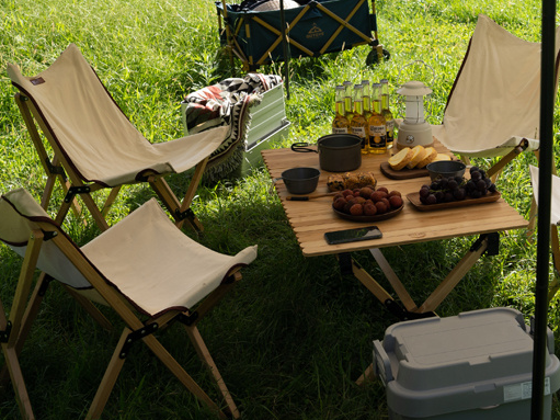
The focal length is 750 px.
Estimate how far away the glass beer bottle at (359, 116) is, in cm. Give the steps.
Endpoints: (361, 84), (363, 150)
Real span ≈ 31.3 cm
Span in the image = √((363 − 361)² + (150 − 84)²) = 66 px
Distance from the camera = focal length × real span ÷ span in the image = 750 × 31.3 ÷ 66 = 355.7 cm
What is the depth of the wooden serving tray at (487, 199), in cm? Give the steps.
Endpoints: (406, 198), (500, 197)
Real span ≈ 36.5 cm
Span in the image = √((500 − 406)² + (198 − 197)²) = 94 px
Distance from the camera = focal length × real span ÷ span in the image = 750 × 36.5 ÷ 94 = 291.2 cm
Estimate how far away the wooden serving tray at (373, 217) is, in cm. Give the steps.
Endpoints: (333, 212), (403, 210)
Real span ≈ 25.9 cm
Span in the image = √((403 − 333)² + (212 − 210)²) = 70 px
Distance from the camera = focal length × real span ÷ span in the image = 750 × 25.9 ÷ 70 = 277.5 cm
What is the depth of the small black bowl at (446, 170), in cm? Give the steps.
Endpoints: (426, 167), (466, 168)
Real span ≈ 16.4 cm
Span in the image = √((466 − 426)² + (168 − 167)²) = 40 px
Distance from the camera = focal length × real span ÷ span in the image = 750 × 16.4 ÷ 40 = 307.5 cm
